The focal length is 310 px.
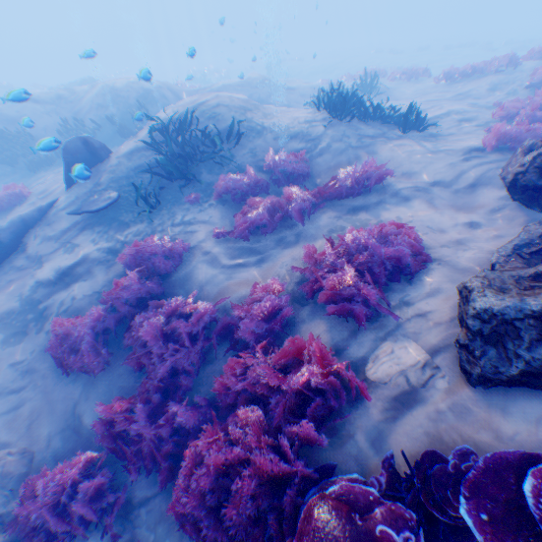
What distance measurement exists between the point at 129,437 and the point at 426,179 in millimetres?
8137

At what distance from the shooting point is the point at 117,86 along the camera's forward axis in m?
16.8

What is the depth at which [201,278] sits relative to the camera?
6573 millimetres

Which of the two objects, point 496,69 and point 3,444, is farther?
point 496,69

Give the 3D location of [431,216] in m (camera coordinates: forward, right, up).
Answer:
(6.49, 3.41, 1.16)

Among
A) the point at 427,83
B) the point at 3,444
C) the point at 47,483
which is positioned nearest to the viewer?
the point at 47,483

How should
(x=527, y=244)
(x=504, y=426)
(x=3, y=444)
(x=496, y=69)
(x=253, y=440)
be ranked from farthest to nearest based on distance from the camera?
(x=496, y=69)
(x=3, y=444)
(x=527, y=244)
(x=253, y=440)
(x=504, y=426)

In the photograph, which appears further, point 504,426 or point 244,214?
point 244,214

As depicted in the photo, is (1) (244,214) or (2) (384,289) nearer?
(2) (384,289)

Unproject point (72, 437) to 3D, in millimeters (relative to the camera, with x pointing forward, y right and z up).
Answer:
(5756, -3439, -2877)

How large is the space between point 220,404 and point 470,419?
3.28 m

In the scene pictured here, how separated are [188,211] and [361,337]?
17.7 ft

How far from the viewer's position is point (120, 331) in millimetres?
6489

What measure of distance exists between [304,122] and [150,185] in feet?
16.8

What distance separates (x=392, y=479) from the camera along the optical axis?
3176mm

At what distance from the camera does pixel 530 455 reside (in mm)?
2494

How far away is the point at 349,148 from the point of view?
891 centimetres

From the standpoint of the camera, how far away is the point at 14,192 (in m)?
11.3

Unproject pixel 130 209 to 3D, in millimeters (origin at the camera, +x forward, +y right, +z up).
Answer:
(8473, -3698, 1652)

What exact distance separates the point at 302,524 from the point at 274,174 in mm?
7409

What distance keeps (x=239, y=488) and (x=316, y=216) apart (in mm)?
5441

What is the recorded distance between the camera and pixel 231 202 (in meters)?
8.21

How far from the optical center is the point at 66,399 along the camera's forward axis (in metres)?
6.11
